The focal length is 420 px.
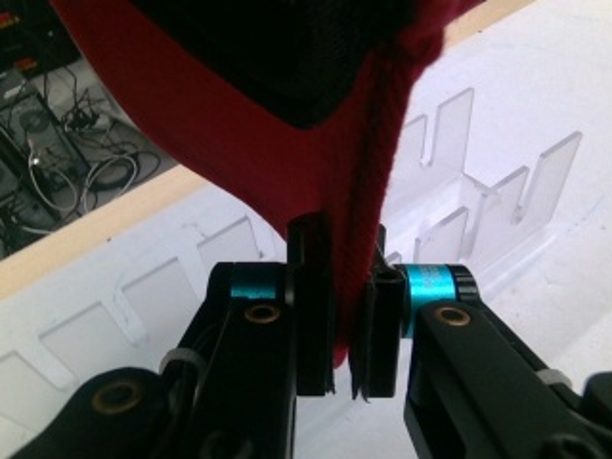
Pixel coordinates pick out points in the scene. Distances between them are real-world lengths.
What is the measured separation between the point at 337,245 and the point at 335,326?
18mm

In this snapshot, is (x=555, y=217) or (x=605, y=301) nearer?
(x=605, y=301)

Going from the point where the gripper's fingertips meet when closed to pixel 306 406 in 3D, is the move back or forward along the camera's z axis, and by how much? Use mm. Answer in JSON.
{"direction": "forward", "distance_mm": 89}

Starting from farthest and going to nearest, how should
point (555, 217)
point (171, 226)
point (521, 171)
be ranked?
1. point (171, 226)
2. point (555, 217)
3. point (521, 171)

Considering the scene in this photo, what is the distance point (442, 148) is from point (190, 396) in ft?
0.770

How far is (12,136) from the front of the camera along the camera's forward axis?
4.270ft

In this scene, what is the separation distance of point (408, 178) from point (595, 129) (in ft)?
0.504

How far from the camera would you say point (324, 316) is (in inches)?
3.38

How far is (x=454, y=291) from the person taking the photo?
8.4 cm

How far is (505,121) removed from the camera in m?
0.321

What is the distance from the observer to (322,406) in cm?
20.2

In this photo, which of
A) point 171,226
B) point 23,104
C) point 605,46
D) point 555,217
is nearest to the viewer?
point 555,217

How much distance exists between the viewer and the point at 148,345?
0.684 feet

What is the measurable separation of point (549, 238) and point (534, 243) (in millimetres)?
10

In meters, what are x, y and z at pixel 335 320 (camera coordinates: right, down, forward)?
(0.006, 0.020, 0.090)

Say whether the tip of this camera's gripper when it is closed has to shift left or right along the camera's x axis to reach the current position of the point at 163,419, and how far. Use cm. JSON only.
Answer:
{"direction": "left", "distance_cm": 2.5}

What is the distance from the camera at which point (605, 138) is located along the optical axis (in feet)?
0.957

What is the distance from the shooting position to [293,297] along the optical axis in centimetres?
8.3

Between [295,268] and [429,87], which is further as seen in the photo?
[429,87]

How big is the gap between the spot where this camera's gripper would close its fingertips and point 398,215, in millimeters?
169

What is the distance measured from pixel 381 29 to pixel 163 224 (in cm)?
28.3

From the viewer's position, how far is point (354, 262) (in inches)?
3.27

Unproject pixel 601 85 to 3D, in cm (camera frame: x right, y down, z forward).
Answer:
(23.2, -11.4, 33.2)

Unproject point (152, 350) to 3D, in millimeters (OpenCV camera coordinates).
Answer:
(-80, 63, 212)

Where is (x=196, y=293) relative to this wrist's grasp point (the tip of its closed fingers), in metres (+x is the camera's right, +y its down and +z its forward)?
(-0.062, 0.025, 0.095)

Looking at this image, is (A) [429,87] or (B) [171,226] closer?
(B) [171,226]

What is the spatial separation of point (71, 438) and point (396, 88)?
6.4cm
